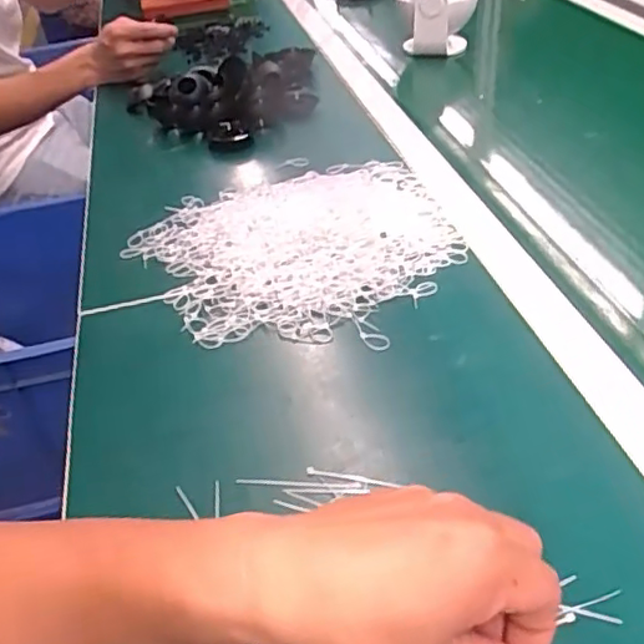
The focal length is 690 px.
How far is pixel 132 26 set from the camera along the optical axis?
995 millimetres

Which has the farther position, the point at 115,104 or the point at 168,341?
the point at 115,104

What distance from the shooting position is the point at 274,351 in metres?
0.53

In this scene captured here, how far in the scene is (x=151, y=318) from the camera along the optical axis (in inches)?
23.06

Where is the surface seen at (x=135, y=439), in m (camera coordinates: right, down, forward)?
(-0.129, 0.081, 0.473)

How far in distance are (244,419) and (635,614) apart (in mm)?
262

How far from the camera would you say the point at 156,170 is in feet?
2.69

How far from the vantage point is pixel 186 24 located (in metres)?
1.23

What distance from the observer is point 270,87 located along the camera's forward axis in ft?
2.98

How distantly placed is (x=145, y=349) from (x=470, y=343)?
25.5 centimetres

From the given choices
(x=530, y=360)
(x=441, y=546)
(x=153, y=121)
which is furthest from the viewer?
(x=153, y=121)

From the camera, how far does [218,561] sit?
0.26 m

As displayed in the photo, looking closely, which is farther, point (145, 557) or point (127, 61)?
point (127, 61)

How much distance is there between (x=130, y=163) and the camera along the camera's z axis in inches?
33.33

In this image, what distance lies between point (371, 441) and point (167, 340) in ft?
0.66

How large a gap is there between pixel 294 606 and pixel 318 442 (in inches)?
8.33

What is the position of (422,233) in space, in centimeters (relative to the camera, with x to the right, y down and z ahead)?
(9.1, -7.9, 62.9)

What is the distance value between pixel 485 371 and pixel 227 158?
473 mm

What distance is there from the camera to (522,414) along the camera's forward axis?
17.97 inches

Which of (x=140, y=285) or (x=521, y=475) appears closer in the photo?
(x=521, y=475)

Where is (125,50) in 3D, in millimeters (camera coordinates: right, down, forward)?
(-281, -387, 1004)

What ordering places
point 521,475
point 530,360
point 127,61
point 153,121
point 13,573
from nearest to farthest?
point 13,573 < point 521,475 < point 530,360 < point 153,121 < point 127,61

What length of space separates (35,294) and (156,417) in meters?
0.83
